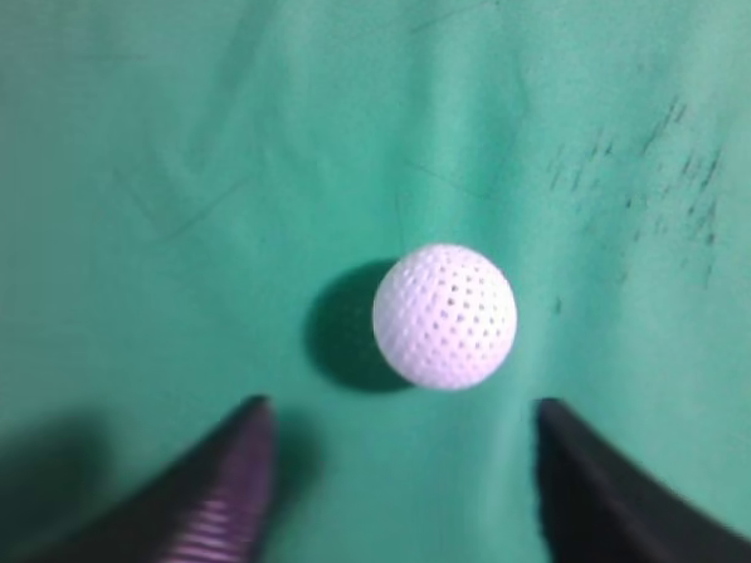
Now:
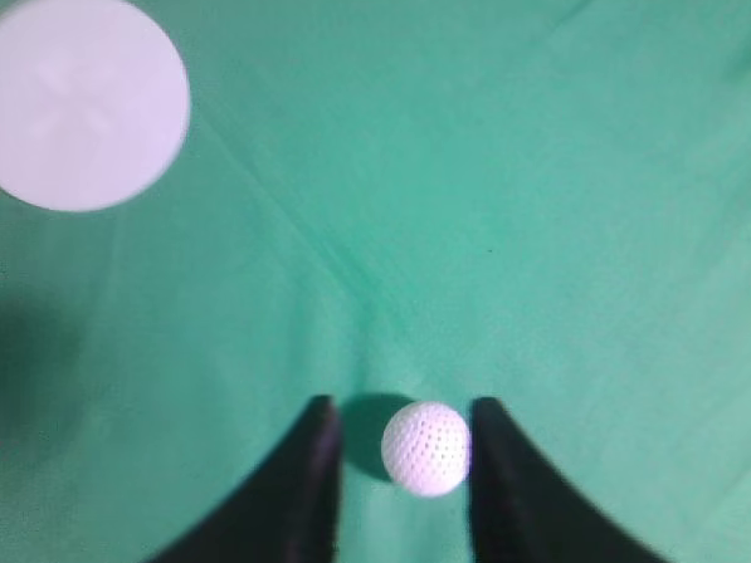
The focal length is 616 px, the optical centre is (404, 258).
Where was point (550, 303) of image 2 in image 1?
out of view
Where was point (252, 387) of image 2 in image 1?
out of view
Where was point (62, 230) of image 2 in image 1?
out of view
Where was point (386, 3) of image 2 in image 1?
out of view
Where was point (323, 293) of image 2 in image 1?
out of view
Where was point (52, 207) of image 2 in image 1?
out of view
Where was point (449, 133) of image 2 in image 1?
out of view
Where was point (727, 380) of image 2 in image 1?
out of view
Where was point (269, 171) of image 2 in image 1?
out of view
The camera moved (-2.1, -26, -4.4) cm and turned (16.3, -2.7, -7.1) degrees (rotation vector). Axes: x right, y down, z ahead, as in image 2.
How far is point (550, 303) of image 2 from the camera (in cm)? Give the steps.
Same point in image 1: out of view, so can't triangulate
Depth by eye ~ 31.7 cm
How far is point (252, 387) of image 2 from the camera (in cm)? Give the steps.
Same point in image 1: out of view, so can't triangulate
Depth by eye ~ 31.2 cm
